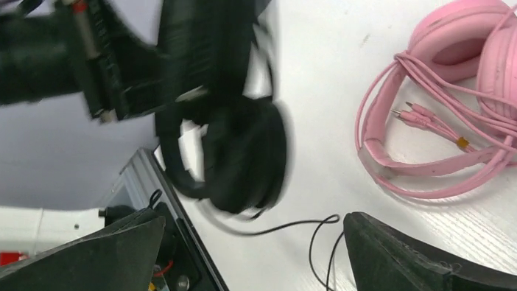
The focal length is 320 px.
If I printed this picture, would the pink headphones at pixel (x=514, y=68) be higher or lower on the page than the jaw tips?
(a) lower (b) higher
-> b
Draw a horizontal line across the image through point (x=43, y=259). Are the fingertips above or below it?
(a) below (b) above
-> b
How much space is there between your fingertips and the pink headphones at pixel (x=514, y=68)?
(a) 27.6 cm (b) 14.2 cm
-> a
